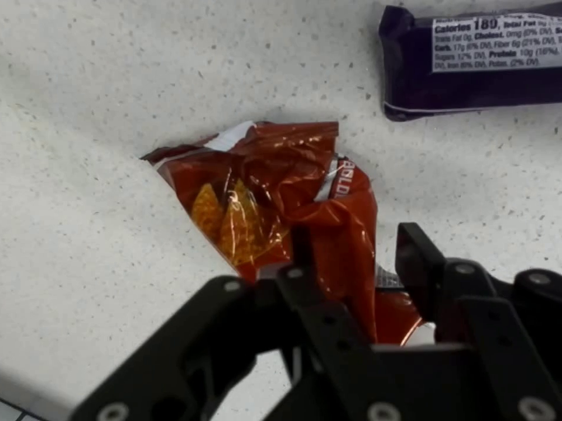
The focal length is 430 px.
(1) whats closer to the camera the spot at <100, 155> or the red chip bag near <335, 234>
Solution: red chip bag near <335, 234>
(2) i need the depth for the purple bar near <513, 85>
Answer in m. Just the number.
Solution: 0.161
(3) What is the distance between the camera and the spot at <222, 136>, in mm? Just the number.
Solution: 215
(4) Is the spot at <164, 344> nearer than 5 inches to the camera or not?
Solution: Yes
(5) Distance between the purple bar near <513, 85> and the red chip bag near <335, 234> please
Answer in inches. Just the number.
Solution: 3.4
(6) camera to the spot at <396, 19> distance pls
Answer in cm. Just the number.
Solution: 17.0
